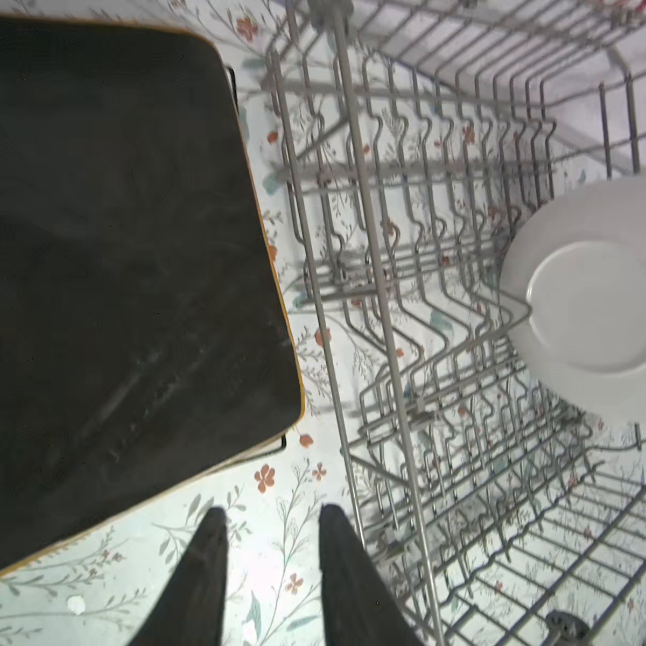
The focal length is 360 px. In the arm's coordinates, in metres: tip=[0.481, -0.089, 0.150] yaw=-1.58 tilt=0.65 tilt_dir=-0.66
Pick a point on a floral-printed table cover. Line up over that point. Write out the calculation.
Floral-printed table cover: at (81, 595)
Spot straight below the gripper: (274, 529)
Error right in the image ≈ -0.050 m
Error up in the image ≈ -0.090 m
Image right, in the arm's axes = (cos(yaw), sin(yaw)) = (cos(-1.58), sin(-1.58)) = (-0.009, -1.000)
Image up, in the arm's axes = (-sin(yaw), cos(yaw)) = (1.000, -0.009)
Move = error right * image right + error up * image up = -0.050 * (-0.009, -1.000) + (-0.090) * (1.000, -0.009) = (-0.090, 0.051) m
New position = tip + move = (0.481, -0.089) + (-0.090, 0.051) = (0.391, -0.038) m
Length of the move = sqrt((-0.090)^2 + 0.051^2) = 0.103 m
Lined up already (within 0.02 m)? 0.103 >= 0.02, so no
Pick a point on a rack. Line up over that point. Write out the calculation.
Rack: at (433, 99)
Spot straight below the gripper: (274, 529)
Error right in the image ≈ 0.223 m
Error up in the image ≈ 0.246 m
Image right, in the arm's axes = (cos(yaw), sin(yaw)) = (cos(-1.58), sin(-1.58)) = (-0.009, -1.000)
Image up, in the arm's axes = (-sin(yaw), cos(yaw)) = (1.000, -0.009)
Move = error right * image right + error up * image up = 0.223 * (-0.009, -1.000) + 0.246 * (1.000, -0.009) = (0.244, -0.225) m
New position = tip + move = (0.481, -0.089) + (0.244, -0.225) = (0.725, -0.314) m
Length of the move = sqrt(0.244^2 + (-0.225)^2) = 0.332 m
Lined up already (within 0.02 m)? 0.332 >= 0.02, so no
